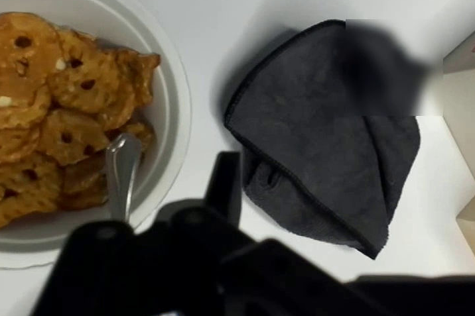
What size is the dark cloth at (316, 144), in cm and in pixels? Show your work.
Physical size ≈ 15.3 cm
Endpoints: (287, 229), (358, 25)
Apparent size = √((358 − 287)² + (229 − 25)²) = 216 px
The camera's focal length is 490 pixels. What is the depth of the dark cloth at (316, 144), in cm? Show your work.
Depth = focal length × physical size ÷ apparent size = 490 × 15.3 ÷ 216 = 34.7 cm
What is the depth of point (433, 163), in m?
0.454
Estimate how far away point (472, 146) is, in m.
0.456
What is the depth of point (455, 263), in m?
0.460
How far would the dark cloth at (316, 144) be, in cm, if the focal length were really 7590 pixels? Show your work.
Depth = focal length × physical size ÷ apparent size = 7590 × 15.3 ÷ 216 = 537.6 cm
